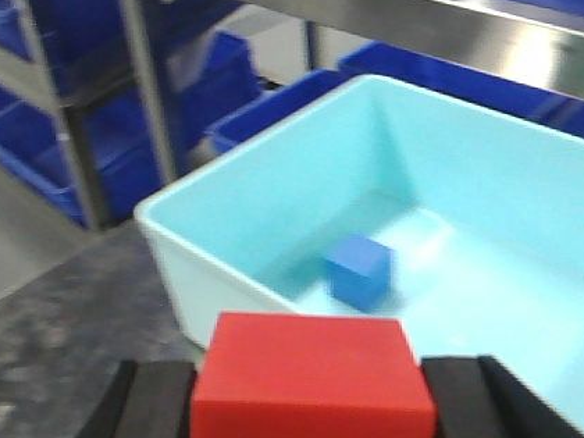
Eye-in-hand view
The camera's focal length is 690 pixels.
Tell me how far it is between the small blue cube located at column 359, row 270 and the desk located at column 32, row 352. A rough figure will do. 24 centimeters
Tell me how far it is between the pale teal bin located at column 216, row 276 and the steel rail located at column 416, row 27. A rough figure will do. 35 centimeters
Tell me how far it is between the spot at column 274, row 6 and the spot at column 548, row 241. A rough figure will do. 38 centimeters
